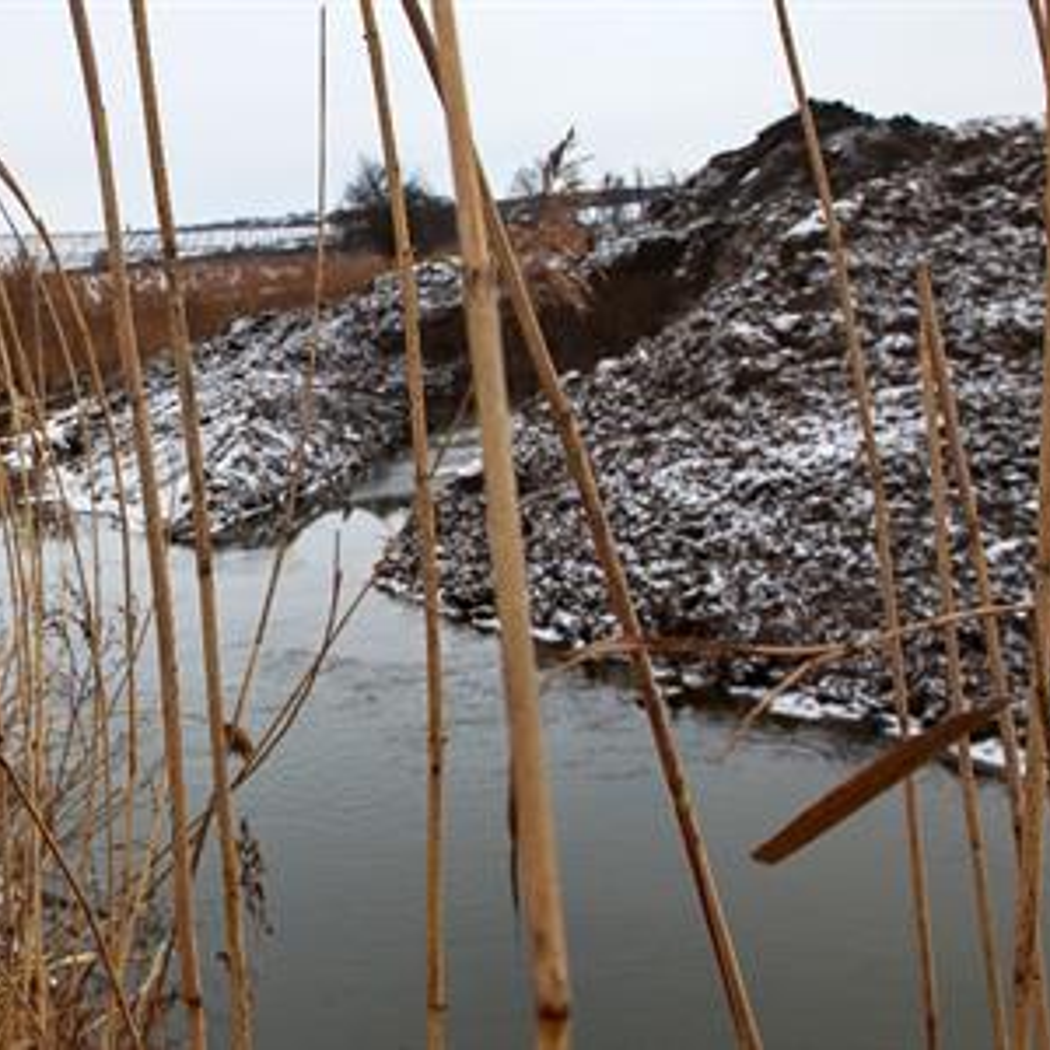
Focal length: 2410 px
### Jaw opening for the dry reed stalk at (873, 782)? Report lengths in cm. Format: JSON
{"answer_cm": 2}

